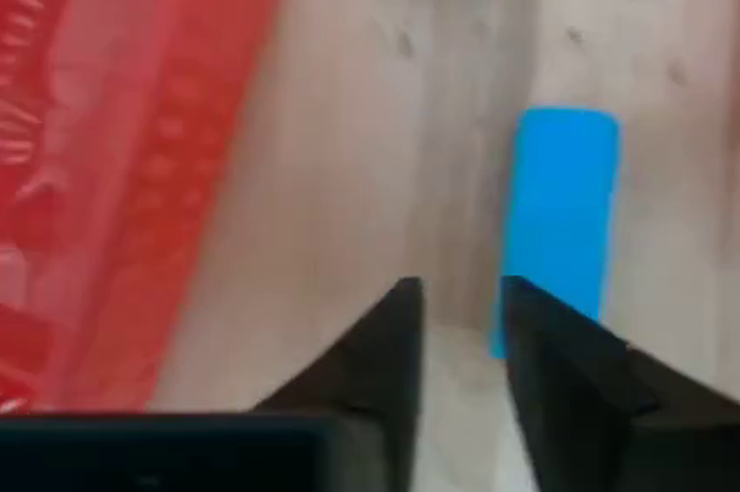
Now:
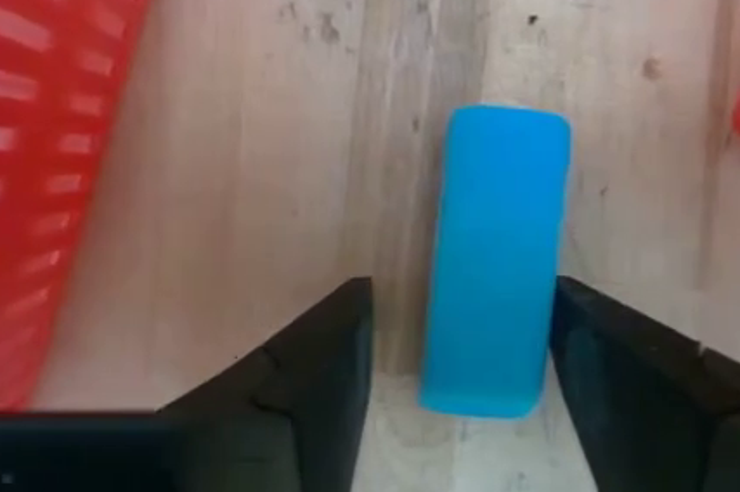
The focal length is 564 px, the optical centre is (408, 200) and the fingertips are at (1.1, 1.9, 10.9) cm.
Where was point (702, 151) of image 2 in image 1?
[723, 145]
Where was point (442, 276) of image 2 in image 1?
[513, 249]
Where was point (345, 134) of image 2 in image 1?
[418, 134]
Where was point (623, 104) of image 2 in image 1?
[652, 105]
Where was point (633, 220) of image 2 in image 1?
[664, 202]
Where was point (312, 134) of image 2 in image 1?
[392, 135]
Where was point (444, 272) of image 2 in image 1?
[514, 246]
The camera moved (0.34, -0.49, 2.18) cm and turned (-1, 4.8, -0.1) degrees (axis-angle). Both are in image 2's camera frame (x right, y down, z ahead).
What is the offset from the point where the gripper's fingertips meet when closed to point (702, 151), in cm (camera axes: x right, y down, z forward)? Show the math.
Same point in image 1: (723, 145)
Lens distortion: small
Without the rotation = (723, 145) rotated by (1, -4.8, 0.1) degrees = (664, 138)
Shift in x = 664 - 702 = -38 px
Pixels from centre = 664 - 408 = 256 px
Depth = (focal length * move right - pixels from centre * move ahead) / shift = (564 * 0.34 - 256 * 2.18) / (-38) = (191.76 - 558.08) / (-38) = -366.32 / (-38) = 9.6 cm
Right of the camera = (x - centre x) * depth / focal length = (702 - 408) * 9.6 / 564 = 5.0 cm
Down from the camera = (y - centre y) * depth / focal length = (151 - 200) * 9.6 / 564 = -0.8 cm
Offset = (right, down, depth) - fingertips = (5.0, -0.8, 9.6) - (1.1, 1.9, 10.9) = (3.9, -2.7, -1.3) cm
Between the fingers? no
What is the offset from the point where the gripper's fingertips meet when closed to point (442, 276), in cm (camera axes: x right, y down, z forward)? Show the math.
Same point in image 1: (513, 249)
Lens distortion: small
Without the rotation = (513, 249) rotated by (1, -4.8, 0.1) degrees = (465, 239)
Shift in y = 239 - 276 = -37 px
Pixels from centre = 239 - 200 = 39 px
Depth = (focal length * move down - pixels from centre * move ahead) / shift = (564 * (-0.49) - 39 * 2.18) / (-37) = (-276.36 - 85.02) / (-37) = -361.38 / (-37) = 9.8 cm
Right of the camera = (x - centre x) * depth / focal length = (442 - 408) * 9.8 / 564 = 0.6 cm
Down from the camera = (y - centre y) * depth / focal length = (276 - 200) * 9.8 / 564 = 1.3 cm
Offset = (right, down, depth) - fingertips = (0.6, 1.3, 9.8) - (1.1, 1.9, 10.9) = (-0.5, -0.6, -1.1) cm
Between the fingers? yes
